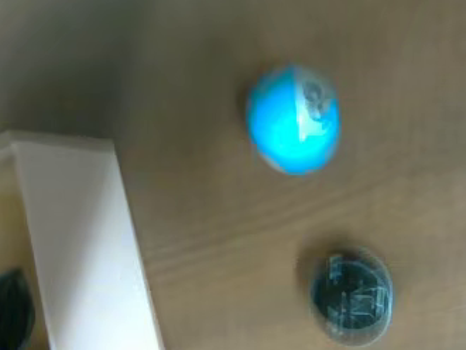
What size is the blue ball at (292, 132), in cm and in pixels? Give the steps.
True size: about 6.8 cm
Edge pixels: (292, 65), (292, 172)
Size in the image = 172 - 65 = 107 px
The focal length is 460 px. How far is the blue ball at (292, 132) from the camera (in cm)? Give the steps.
Depth = focal length * true size / size in the image = 460 * 6.8 / 107 = 29.2 cm
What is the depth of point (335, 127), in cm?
28.6
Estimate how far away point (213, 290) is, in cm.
34.4
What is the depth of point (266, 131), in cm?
28.2
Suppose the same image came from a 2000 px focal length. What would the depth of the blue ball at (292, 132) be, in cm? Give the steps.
Depth = focal length * true size / size in the image = 2000 * 6.8 / 107 = 127.1 cm
